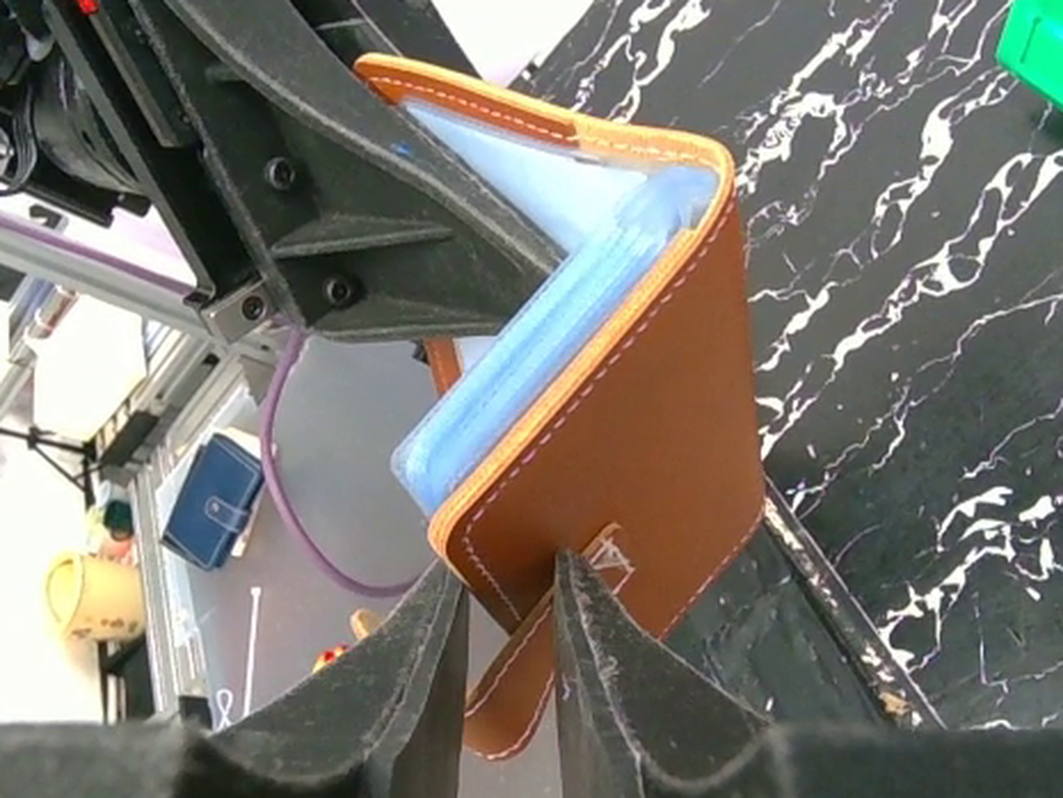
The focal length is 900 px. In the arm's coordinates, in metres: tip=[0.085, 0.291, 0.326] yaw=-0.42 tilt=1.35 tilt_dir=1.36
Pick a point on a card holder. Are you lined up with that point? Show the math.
Card holder: pixel (597, 435)
Where the gripper would land, going straight down: (511, 574)
Offset right in the image ≈ 0.021 m
Offset up in the image ≈ 0.018 m
Image right, in the arm's axes = (cos(yaw), sin(yaw)) = (cos(-0.42), sin(-0.42)) = (0.913, -0.408)
Image up, in the arm's axes = (-sin(yaw), cos(yaw)) = (0.408, 0.913)
Move = offset right × image right + offset up × image up = 0.021 × (0.913, -0.408) + 0.018 × (0.408, 0.913) = (0.027, 0.008) m
Goal = tip + move = (0.085, 0.291) + (0.027, 0.008) = (0.112, 0.299) m
Length of the move = √(0.027² + 0.008²) = 0.028 m
Lined up (within 0.02 m)? 0.028 ≥ 0.02, so no
